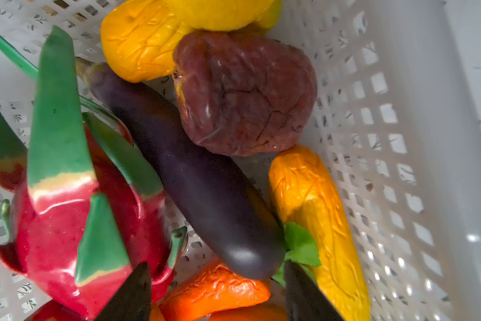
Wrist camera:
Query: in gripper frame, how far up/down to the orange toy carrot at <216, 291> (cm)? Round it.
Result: Down 8 centimetres
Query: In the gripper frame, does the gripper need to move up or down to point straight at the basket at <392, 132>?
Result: Up
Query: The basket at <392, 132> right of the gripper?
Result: Yep
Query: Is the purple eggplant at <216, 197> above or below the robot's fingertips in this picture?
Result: Above
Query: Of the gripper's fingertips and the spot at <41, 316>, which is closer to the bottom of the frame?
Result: The spot at <41, 316>
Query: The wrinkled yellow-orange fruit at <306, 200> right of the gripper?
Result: Yep
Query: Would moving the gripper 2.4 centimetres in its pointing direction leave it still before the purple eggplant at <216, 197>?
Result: Yep
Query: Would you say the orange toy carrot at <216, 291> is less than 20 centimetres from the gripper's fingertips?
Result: Yep
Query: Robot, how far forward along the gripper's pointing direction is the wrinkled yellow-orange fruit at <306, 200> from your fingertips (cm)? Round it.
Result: 4 centimetres
